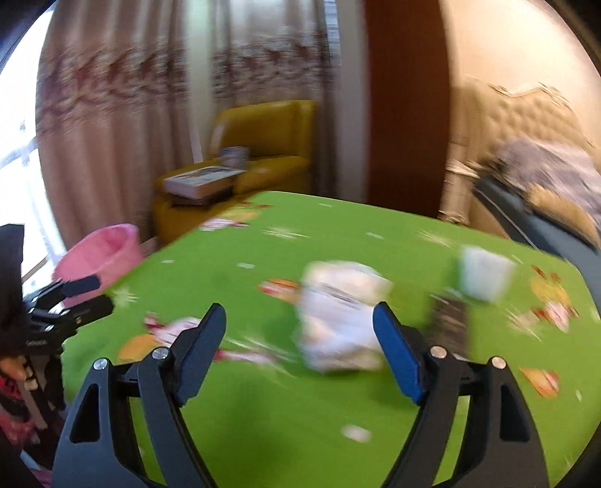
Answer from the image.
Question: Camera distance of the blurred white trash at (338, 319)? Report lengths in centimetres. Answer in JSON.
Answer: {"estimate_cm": 16}

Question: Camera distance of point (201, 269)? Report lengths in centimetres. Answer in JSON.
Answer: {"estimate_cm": 31}

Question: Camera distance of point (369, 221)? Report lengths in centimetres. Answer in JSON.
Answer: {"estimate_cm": 40}

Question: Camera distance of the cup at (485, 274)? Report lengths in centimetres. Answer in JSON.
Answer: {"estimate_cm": 19}

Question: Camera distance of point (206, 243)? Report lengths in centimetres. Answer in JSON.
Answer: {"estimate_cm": 38}

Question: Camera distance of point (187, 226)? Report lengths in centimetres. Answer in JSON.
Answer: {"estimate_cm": 111}

